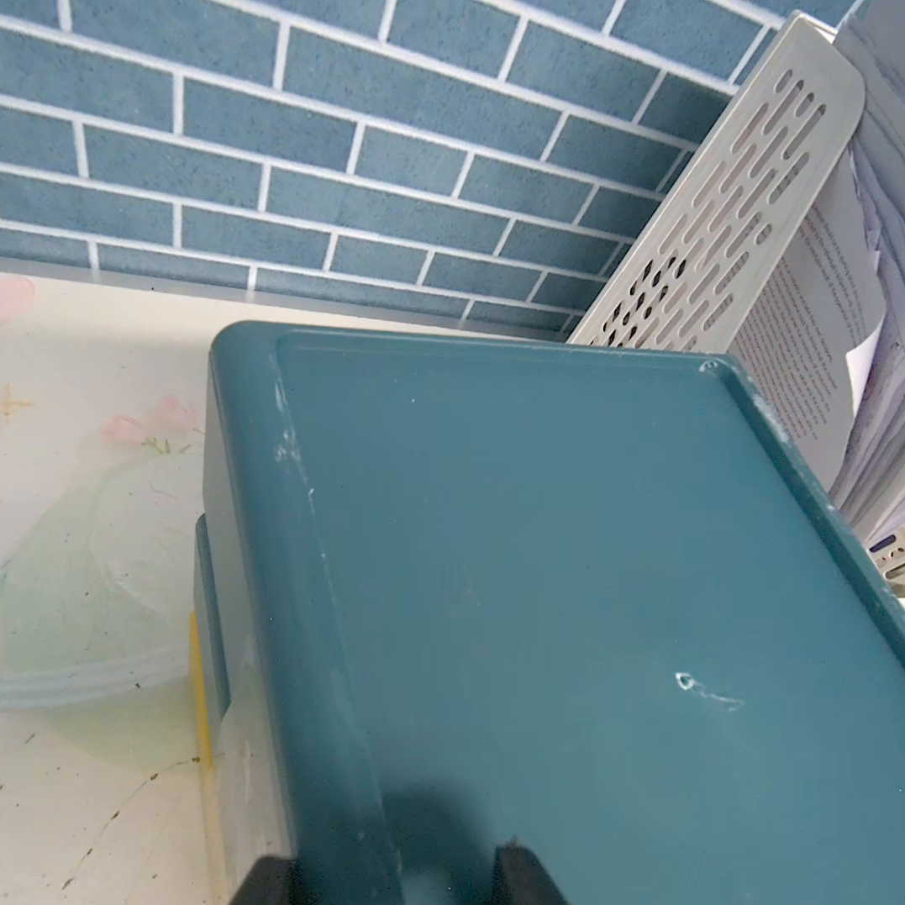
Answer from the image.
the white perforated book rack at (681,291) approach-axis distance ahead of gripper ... 354 mm
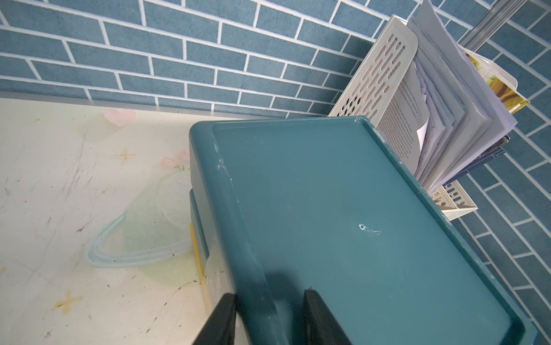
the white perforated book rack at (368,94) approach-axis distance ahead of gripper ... 334 mm
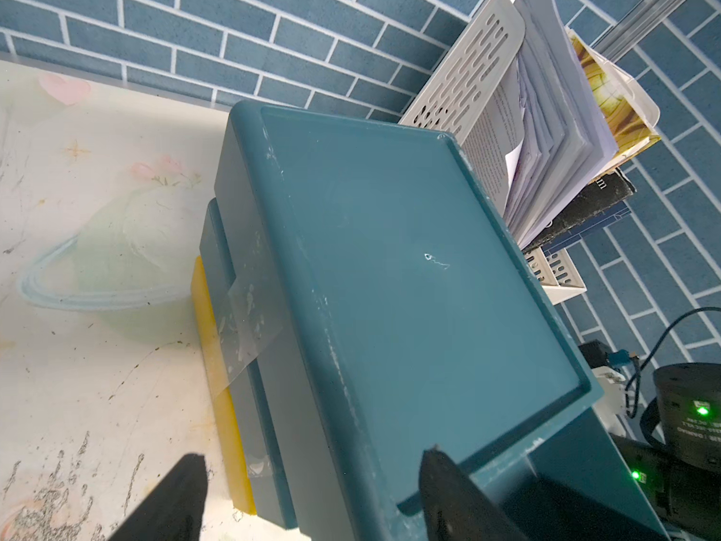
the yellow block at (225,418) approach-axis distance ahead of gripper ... 132 mm
